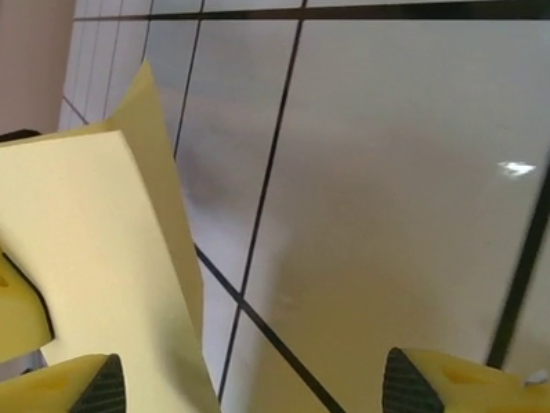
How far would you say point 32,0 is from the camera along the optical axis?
2.246 ft

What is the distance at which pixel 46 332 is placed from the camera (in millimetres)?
143

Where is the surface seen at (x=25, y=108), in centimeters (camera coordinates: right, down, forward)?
(-34.1, -13.4, 72.0)

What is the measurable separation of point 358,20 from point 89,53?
46.6 cm

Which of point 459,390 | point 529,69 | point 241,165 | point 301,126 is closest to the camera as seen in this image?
point 459,390

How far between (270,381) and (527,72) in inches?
4.61

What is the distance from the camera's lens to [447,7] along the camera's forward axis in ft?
0.390

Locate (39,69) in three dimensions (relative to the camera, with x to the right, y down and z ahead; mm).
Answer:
(-319, -185, 711)

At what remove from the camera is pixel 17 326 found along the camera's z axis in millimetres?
141

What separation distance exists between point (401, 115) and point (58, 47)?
2.269 feet

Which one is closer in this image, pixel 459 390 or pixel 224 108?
pixel 459 390

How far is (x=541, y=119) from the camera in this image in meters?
0.098

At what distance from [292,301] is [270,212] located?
0.032 m

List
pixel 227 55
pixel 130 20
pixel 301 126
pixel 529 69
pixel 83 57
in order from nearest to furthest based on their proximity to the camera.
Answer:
pixel 529 69
pixel 301 126
pixel 227 55
pixel 130 20
pixel 83 57

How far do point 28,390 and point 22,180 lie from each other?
5.3 cm

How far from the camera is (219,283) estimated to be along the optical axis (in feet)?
0.696

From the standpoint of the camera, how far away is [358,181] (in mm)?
142

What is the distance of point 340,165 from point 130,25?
296mm

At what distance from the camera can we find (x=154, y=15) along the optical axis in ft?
1.089

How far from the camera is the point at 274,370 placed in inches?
6.76

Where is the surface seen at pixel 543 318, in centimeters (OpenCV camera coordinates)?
(4.5, 1.9, 9.5)

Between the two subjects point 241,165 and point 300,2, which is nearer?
point 300,2

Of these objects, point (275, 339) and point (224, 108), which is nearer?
point (275, 339)
